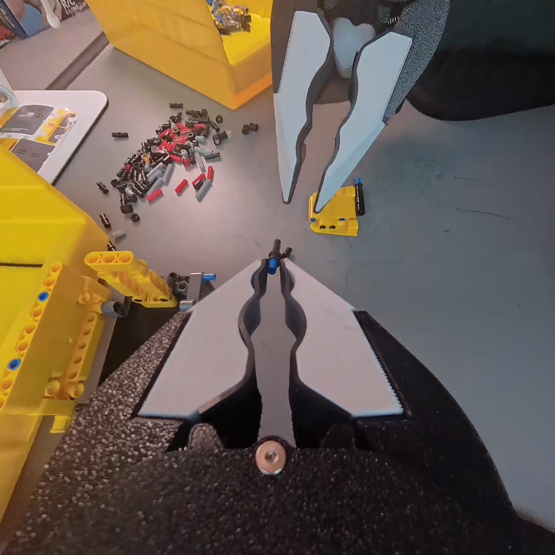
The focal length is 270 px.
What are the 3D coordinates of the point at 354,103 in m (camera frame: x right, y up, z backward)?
(0.045, 0.102, -0.162)

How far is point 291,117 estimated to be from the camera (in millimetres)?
170

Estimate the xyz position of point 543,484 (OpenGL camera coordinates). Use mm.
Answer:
(142, -111, -136)

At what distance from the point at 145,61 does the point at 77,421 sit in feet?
1.53

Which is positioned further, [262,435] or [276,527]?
[262,435]

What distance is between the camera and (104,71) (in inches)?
14.96

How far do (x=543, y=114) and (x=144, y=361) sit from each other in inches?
16.15

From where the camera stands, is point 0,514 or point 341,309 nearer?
point 341,309

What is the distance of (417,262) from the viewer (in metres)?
0.21

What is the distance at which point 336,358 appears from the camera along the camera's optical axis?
7.7 cm

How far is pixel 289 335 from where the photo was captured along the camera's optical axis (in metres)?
0.19

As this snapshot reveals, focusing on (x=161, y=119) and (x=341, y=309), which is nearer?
(x=341, y=309)

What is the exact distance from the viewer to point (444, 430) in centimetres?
5.9

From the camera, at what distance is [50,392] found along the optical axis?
0.13 metres

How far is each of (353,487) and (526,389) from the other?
7.13 inches

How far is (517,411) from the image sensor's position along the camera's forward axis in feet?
0.50

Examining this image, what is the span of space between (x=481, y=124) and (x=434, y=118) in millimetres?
45
